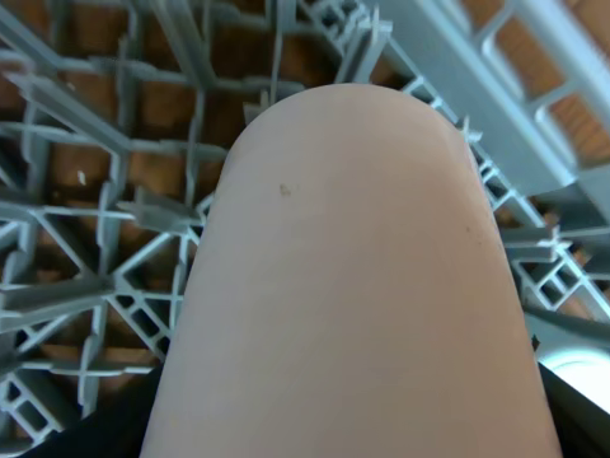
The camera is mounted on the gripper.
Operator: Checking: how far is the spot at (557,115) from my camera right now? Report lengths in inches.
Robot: It's about 6.7 in away.
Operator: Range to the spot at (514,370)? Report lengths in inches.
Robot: The camera is 2.6 in from the spot at (514,370).
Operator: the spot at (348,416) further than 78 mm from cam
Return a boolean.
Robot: false
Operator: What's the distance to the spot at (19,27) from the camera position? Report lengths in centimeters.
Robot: 18.7 cm or so.
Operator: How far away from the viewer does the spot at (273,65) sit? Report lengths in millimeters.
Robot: I'd estimate 224 mm.
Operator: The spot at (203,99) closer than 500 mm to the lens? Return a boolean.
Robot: true
